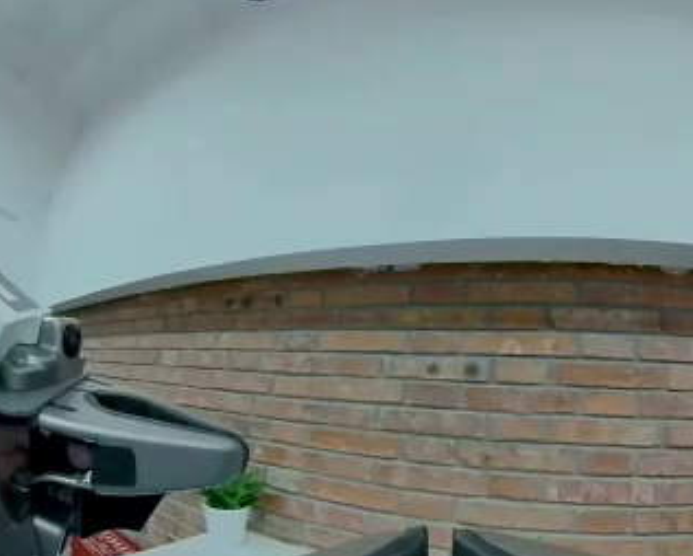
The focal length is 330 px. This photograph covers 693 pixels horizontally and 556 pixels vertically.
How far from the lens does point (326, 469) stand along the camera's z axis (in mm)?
705

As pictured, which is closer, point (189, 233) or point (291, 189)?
point (291, 189)

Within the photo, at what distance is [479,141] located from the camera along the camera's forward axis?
2.227ft

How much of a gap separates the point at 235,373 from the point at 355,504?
0.515 m

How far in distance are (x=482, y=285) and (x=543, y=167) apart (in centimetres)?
28.6

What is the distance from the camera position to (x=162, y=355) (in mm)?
1173

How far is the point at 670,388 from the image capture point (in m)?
0.424

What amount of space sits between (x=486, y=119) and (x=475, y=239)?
307mm

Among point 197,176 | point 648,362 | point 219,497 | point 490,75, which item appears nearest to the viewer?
point 648,362

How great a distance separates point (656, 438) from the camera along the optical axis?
399mm

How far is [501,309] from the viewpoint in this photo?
660 mm

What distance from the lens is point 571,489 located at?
1.453 feet

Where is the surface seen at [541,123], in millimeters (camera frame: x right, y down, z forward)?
(399, -359, 634)

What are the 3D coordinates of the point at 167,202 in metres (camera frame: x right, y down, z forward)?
(-0.621, -0.271, 1.159)

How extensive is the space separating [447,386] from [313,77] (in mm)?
989

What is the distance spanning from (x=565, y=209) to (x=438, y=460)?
0.570 meters

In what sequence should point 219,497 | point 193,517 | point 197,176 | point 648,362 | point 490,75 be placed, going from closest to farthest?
1. point 648,362
2. point 219,497
3. point 490,75
4. point 193,517
5. point 197,176

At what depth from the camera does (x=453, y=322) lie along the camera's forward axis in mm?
700

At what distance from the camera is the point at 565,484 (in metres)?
0.453

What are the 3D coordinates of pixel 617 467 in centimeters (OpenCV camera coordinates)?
(50.2, 34.6, 41.6)

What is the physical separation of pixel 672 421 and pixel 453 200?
63.8 centimetres

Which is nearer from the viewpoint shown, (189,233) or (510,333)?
(510,333)

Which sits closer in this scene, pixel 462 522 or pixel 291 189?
pixel 462 522
